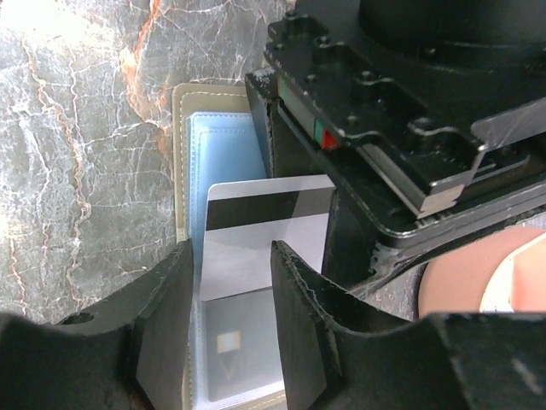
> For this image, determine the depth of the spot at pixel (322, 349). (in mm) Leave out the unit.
65
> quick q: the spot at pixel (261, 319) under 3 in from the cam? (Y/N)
N
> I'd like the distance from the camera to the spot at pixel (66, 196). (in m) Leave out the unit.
0.130
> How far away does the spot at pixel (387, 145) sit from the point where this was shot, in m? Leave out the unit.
0.079
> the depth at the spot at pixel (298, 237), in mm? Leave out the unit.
169
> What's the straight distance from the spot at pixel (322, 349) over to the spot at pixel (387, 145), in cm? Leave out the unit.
4.3
